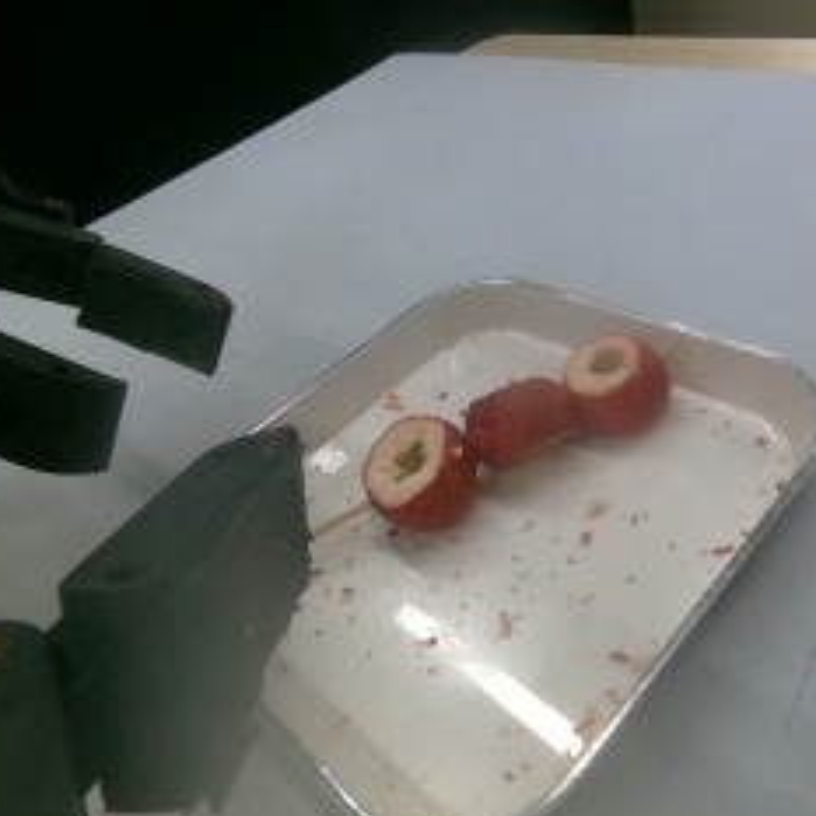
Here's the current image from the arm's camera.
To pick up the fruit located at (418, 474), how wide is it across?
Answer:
3.1 cm
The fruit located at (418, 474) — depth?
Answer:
19.7 cm
